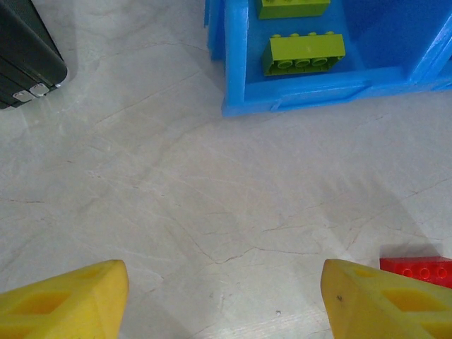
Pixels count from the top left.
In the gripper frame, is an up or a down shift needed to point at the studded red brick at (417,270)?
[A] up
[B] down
B
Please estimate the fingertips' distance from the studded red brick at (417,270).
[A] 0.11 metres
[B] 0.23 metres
B
